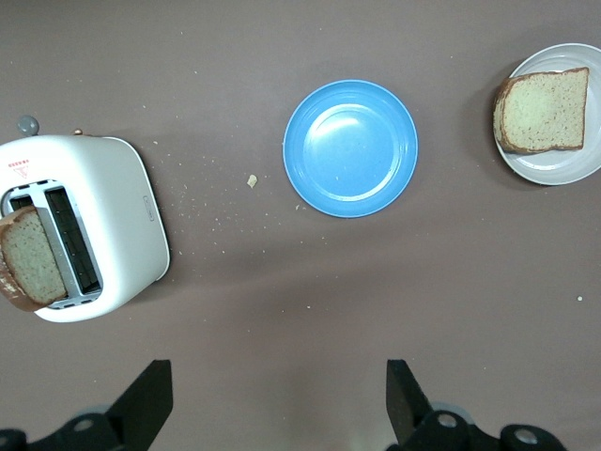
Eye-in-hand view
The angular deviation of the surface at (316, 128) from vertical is 82 degrees.
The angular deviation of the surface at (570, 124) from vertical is 85 degrees.
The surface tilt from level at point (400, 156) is 17 degrees.
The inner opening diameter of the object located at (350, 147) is 18.6 cm.
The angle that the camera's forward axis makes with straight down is 10 degrees.
